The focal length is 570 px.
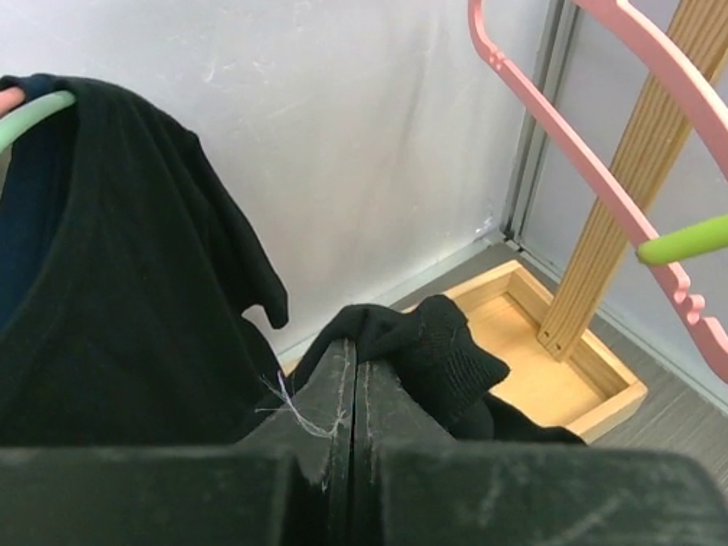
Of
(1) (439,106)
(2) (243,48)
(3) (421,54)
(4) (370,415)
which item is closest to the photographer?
(4) (370,415)

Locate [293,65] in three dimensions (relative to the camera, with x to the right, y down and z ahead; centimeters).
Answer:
(-6.2, -18.2, 50.2)

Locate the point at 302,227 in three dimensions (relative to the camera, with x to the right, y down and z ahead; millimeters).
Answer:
(-68, -50, 634)

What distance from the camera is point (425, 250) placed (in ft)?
2.68

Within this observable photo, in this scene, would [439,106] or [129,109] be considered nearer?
[129,109]

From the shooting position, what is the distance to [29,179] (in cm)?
23.8

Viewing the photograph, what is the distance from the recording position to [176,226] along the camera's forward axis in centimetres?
33.0

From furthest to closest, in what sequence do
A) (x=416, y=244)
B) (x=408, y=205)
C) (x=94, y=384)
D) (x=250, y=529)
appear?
(x=416, y=244) > (x=408, y=205) > (x=94, y=384) > (x=250, y=529)

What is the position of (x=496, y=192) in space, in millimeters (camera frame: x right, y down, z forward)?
(194, -117, 836)

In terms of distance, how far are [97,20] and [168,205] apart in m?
0.17

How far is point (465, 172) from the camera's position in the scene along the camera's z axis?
757 millimetres

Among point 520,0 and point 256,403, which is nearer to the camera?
point 256,403

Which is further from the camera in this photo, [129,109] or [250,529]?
[129,109]

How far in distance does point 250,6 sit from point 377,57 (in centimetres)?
14.7

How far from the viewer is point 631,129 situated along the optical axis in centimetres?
47.6

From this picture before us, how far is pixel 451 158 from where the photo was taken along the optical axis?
0.72 m

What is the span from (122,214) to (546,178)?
2.193ft

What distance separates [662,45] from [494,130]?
46.3cm

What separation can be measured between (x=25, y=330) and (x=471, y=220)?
712 mm

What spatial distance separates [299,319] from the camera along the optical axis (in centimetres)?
73.3

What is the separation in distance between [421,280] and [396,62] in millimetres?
344

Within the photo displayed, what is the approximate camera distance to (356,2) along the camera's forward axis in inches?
19.70

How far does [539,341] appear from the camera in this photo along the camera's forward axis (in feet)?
2.38
